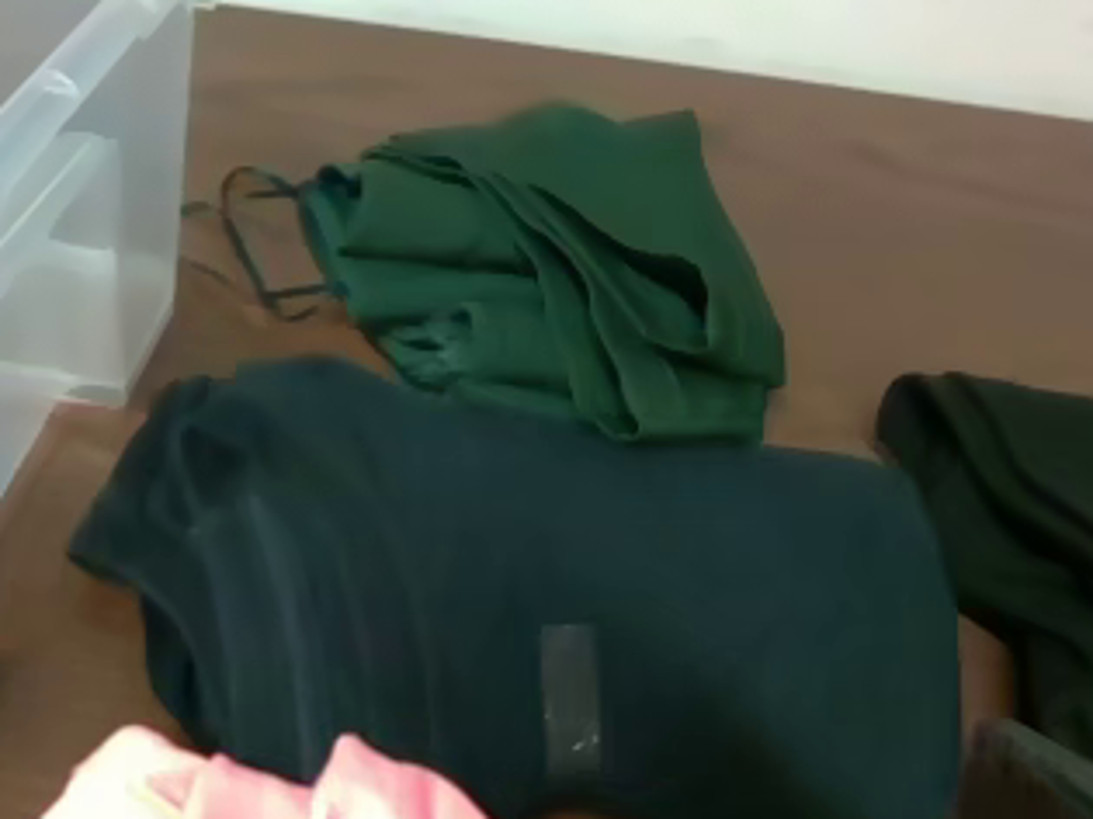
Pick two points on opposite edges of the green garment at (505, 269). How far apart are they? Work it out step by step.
Real size ≈ 13.7 cm
Edges: (322, 264), (755, 276)
Apparent size = sqrt((755 - 322)^2 + (276 - 264)^2) = 433 px
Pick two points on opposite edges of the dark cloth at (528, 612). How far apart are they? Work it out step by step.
Real size ≈ 21.5 cm
Edges: (82, 529), (955, 693)
Apparent size = sqrt((955 - 82)^2 + (693 - 529)^2) = 888 px
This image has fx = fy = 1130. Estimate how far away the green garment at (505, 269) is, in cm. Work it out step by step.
Distance from the camera = focal length * real size / apparent size = 1130 * 13.7 / 433 = 35.8 cm
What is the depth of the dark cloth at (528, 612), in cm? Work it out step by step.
Distance from the camera = focal length * real size / apparent size = 1130 * 21.5 / 888 = 27.4 cm
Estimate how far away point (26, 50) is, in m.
0.356
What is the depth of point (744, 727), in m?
0.249
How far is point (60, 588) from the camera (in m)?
0.297
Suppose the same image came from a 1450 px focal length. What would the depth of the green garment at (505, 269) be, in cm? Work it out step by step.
Distance from the camera = focal length * real size / apparent size = 1450 * 13.7 / 433 = 45.9 cm
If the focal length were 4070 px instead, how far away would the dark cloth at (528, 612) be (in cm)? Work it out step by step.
Distance from the camera = focal length * real size / apparent size = 4070 * 21.5 / 888 = 98.5 cm
